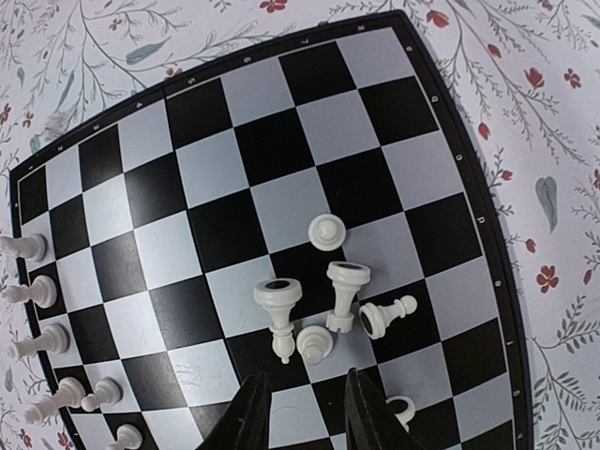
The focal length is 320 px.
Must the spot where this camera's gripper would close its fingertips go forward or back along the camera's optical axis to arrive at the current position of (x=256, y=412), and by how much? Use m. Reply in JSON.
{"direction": "back", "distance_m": 0.020}

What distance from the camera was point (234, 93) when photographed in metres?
0.150

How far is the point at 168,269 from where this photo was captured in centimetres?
14.4

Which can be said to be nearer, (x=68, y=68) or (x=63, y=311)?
(x=63, y=311)

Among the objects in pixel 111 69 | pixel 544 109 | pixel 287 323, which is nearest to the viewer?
pixel 287 323

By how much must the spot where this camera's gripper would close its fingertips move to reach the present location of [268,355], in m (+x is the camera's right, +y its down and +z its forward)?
(-0.016, 0.008, 0.043)

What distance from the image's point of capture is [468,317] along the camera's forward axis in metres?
0.131

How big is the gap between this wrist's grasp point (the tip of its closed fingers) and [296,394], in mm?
49

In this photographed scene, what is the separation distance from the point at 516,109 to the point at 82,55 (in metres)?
0.303

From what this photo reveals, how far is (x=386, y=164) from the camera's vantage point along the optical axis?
0.141 meters

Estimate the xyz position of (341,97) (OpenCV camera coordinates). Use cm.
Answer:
(1.9, -6.0, 14.5)

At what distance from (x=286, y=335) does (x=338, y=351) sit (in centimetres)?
2.6

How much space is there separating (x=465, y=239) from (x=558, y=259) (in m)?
0.076

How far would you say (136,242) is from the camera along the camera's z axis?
0.480 feet

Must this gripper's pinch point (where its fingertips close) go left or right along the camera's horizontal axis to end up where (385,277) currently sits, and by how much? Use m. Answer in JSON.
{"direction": "right", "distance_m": 0.036}

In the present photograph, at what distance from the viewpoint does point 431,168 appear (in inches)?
5.47

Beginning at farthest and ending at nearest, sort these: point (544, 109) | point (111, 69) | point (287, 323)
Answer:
point (111, 69) > point (544, 109) > point (287, 323)

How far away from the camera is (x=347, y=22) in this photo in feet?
0.486

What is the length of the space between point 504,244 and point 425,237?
0.044m

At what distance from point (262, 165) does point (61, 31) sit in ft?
0.790

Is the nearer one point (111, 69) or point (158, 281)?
point (158, 281)

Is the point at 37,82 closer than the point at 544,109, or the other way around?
the point at 544,109

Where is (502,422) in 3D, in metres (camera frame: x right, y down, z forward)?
(0.107, 0.106, 0.124)

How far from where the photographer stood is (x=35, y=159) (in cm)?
15.8

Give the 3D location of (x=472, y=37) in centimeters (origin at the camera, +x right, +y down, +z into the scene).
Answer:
(10.8, -11.8, 16.0)

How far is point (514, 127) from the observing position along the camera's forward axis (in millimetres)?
153

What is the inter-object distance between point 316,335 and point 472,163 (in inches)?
4.21
